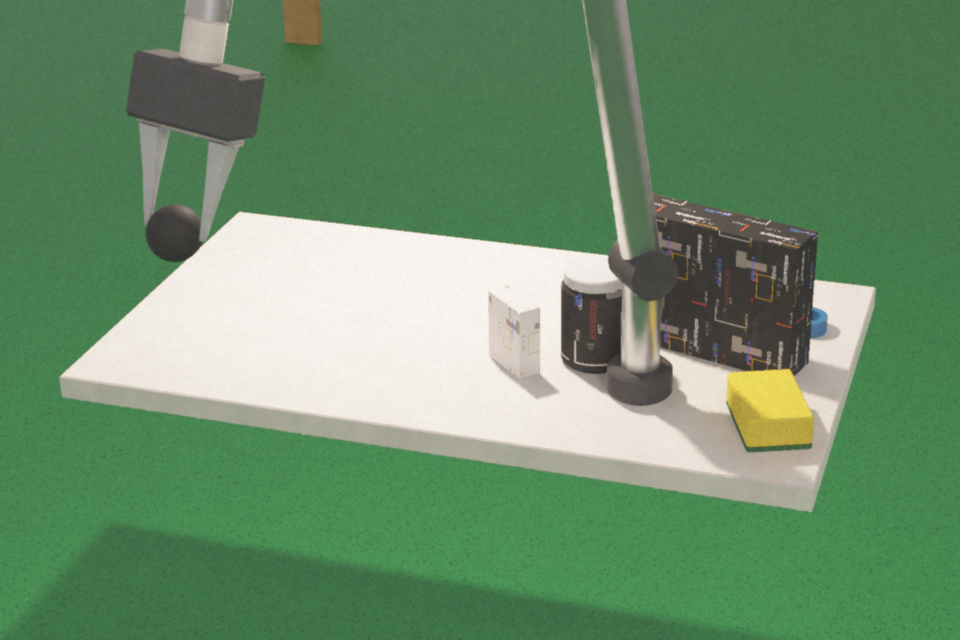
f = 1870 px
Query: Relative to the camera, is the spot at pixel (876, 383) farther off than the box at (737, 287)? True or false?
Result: true
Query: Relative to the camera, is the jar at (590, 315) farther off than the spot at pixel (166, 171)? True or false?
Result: false
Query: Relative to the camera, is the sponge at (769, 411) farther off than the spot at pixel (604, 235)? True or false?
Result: false
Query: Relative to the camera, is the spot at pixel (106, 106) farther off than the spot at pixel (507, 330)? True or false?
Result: true
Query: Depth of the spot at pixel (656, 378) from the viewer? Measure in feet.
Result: 6.8
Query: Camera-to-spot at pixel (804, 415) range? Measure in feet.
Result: 6.5
